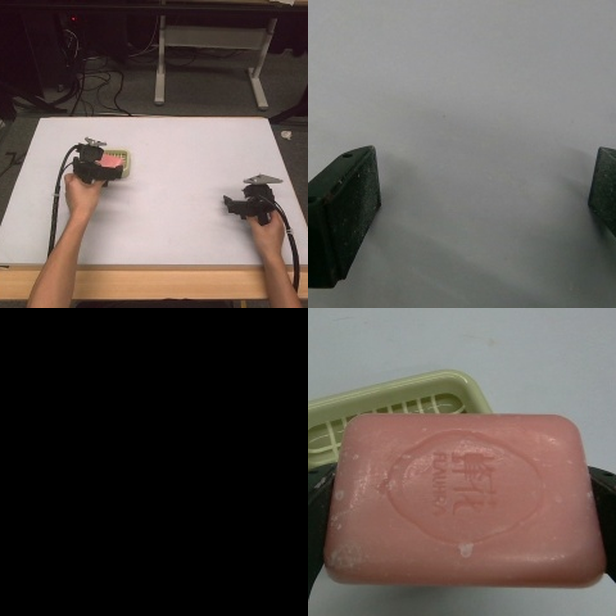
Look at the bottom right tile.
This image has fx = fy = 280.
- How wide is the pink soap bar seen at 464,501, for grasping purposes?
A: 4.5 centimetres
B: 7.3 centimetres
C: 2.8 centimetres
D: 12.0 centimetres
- A
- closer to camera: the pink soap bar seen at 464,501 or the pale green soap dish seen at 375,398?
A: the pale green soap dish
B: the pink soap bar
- B
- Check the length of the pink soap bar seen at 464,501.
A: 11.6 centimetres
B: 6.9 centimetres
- B
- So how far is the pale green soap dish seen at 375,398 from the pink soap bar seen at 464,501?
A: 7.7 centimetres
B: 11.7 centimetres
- B
